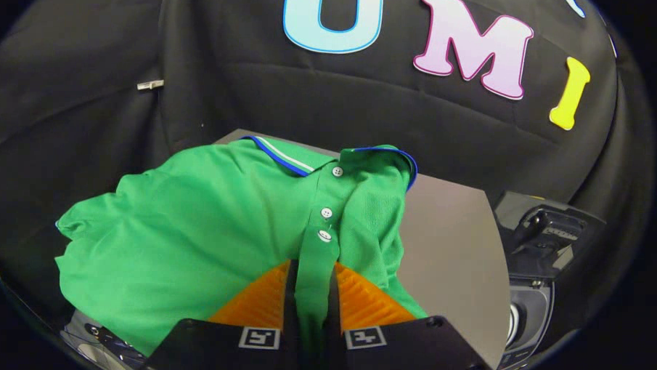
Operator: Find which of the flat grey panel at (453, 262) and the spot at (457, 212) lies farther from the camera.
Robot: the spot at (457, 212)
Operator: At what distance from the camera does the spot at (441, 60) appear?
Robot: 564 millimetres
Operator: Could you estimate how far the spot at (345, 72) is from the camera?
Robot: 653 millimetres
